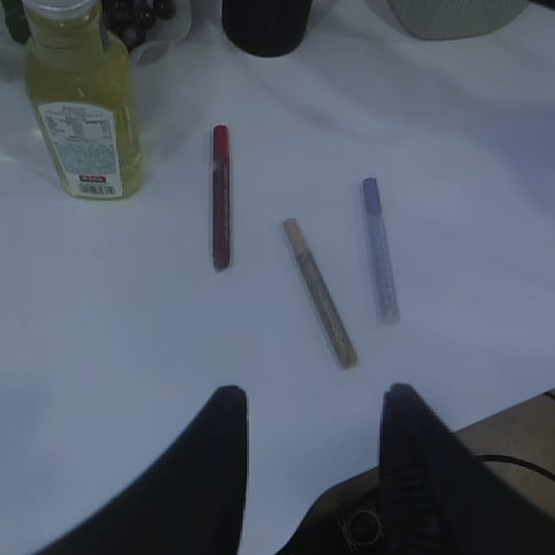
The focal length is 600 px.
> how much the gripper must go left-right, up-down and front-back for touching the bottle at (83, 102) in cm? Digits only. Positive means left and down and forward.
[+13.7, -3.3, +27.7]
